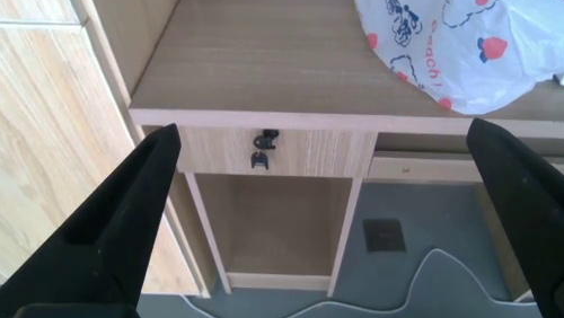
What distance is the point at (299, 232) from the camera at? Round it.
99 centimetres from the camera.
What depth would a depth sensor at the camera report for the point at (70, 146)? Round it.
It's 52 centimetres away.
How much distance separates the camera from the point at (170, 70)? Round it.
It's roughly 51 centimetres from the lens.
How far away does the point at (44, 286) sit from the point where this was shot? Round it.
That's 7 centimetres.
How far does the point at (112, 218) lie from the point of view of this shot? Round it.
About 9 centimetres from the camera.
